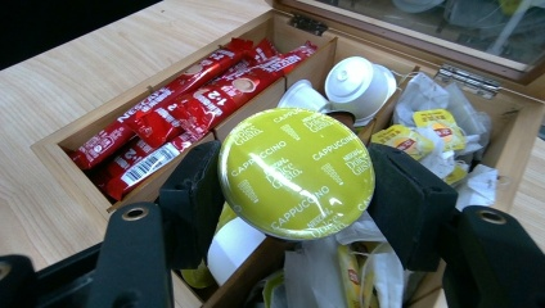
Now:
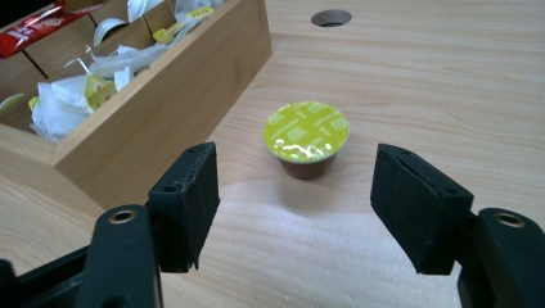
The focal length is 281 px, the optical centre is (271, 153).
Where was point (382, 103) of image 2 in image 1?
out of view
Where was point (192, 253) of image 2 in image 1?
on the gripper
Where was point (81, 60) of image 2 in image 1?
hidden
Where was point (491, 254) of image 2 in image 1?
on the gripper
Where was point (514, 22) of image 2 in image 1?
out of view
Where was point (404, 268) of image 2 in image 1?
out of view
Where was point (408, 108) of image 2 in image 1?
out of view
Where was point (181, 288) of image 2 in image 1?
out of view
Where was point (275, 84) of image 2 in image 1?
hidden
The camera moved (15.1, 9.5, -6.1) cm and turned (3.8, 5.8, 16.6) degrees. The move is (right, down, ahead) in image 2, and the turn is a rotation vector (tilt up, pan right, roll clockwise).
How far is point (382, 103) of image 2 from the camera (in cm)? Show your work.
Match in image 1: out of view, so can't triangulate
Estimated depth ≈ 23.3 cm
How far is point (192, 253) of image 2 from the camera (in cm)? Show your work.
Match in image 1: it moves with the camera, so can't triangulate
Estimated depth ≈ 7.1 cm
